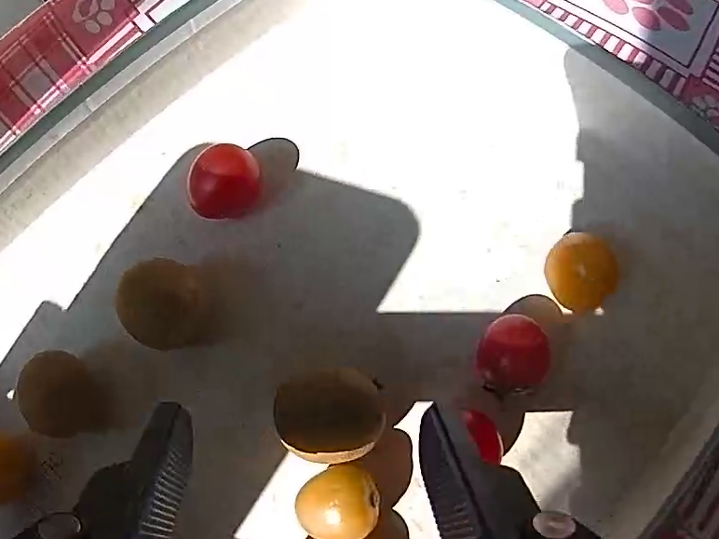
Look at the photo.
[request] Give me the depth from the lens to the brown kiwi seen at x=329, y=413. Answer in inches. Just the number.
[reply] 5.1
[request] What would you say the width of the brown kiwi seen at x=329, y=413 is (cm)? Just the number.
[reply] 2.7
